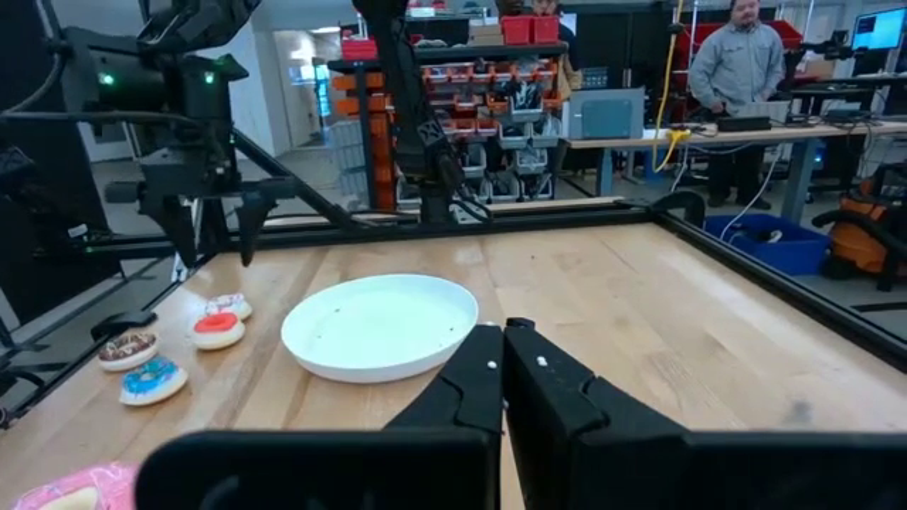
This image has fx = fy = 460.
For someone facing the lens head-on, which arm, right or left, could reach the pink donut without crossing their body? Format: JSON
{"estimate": "right"}

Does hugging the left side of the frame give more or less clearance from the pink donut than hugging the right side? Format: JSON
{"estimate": "less"}

